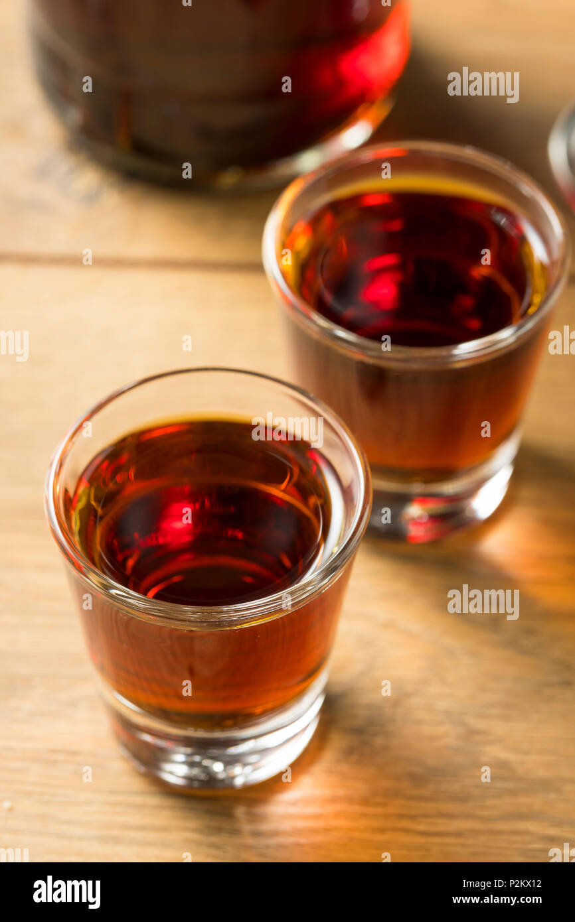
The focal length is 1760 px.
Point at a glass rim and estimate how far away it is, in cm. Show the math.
Location: (208, 611)
Edges: (50, 528), (366, 525)
Apparent size = sqrt((366 - 50)^2 + (528 - 525)^2) = 316 px
Actual size ≈ 4.9 cm
Distance from the camera = focal length * actual size / apparent size = 1760 * 4.9 / 316 = 27.3 cm
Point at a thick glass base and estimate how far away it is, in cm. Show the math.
Location: (217, 747)
Edges: (123, 751), (311, 735)
Apparent size = sqrt((311 - 123)^2 + (751 - 735)^2) = 189 px
Actual size ≈ 3.3 cm
Distance from the camera = focal length * actual size / apparent size = 1760 * 3.3 / 189 = 30.7 cm
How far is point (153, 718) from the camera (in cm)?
29.7
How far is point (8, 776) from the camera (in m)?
0.31
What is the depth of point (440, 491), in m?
0.34
